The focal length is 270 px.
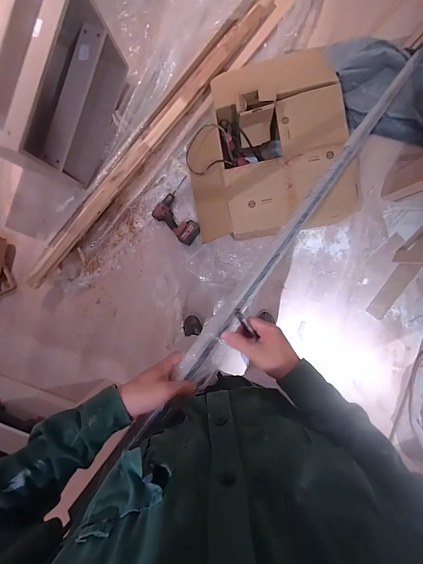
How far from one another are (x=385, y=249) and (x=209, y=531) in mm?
1323

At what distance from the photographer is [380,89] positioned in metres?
1.152

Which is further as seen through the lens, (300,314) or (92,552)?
(300,314)

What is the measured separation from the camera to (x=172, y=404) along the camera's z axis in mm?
431

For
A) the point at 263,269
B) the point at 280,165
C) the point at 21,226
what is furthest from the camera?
the point at 21,226

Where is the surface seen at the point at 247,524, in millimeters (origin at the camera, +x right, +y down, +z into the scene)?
(27, 181, 202)

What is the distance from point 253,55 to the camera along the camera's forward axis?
123.0 cm

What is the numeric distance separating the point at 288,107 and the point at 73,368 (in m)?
1.514

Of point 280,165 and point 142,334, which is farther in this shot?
point 142,334

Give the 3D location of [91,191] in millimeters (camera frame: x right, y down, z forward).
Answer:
(-538, -408, 1236)

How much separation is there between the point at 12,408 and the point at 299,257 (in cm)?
155.7

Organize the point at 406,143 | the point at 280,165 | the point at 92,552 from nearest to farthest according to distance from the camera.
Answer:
the point at 92,552 → the point at 280,165 → the point at 406,143

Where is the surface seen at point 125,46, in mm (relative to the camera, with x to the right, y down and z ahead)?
(-411, -1125, 1319)

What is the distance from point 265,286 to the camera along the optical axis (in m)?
1.299

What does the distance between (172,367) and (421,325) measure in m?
1.239

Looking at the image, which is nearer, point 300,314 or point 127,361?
point 300,314

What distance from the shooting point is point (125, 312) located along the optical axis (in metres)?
1.415

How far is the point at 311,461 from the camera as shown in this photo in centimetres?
25.5

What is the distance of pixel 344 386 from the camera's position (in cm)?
128.3

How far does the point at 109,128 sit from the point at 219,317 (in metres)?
1.186

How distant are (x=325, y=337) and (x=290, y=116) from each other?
957 mm

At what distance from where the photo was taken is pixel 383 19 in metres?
1.145

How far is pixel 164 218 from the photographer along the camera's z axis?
131.0 cm
